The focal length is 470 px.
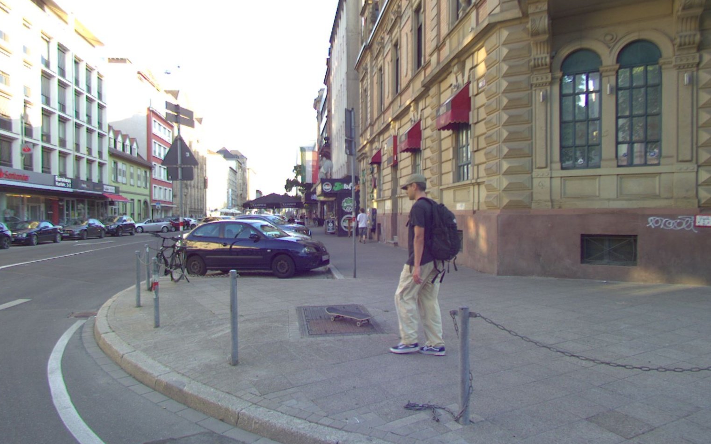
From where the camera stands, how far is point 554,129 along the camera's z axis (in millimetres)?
9311

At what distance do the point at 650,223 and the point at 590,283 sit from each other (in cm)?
145

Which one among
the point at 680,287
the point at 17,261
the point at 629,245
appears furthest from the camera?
the point at 17,261

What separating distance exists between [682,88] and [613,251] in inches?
115

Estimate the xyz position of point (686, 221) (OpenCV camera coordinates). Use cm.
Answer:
(557, -1, 837)

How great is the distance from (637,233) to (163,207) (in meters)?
65.7

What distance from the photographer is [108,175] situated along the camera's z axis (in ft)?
154

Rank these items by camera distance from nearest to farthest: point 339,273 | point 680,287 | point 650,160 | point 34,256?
point 680,287, point 650,160, point 339,273, point 34,256

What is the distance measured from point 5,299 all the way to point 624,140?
12347 mm

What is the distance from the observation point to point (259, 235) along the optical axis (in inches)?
444

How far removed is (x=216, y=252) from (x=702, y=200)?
9.81 m

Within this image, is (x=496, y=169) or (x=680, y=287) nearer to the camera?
(x=680, y=287)

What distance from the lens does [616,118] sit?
8.84 m

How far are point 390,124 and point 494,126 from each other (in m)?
9.90

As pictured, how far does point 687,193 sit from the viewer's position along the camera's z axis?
27.6 feet

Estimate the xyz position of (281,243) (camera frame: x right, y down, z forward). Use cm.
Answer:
(-177, 51, 1099)

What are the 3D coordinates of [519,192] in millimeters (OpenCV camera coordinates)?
(3229, -576, 9556)

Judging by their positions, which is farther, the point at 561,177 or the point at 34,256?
the point at 34,256

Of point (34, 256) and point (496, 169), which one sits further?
point (34, 256)

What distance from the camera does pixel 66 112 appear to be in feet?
126

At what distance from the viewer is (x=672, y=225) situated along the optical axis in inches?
334

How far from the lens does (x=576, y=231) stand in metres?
9.08

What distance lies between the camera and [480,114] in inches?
429
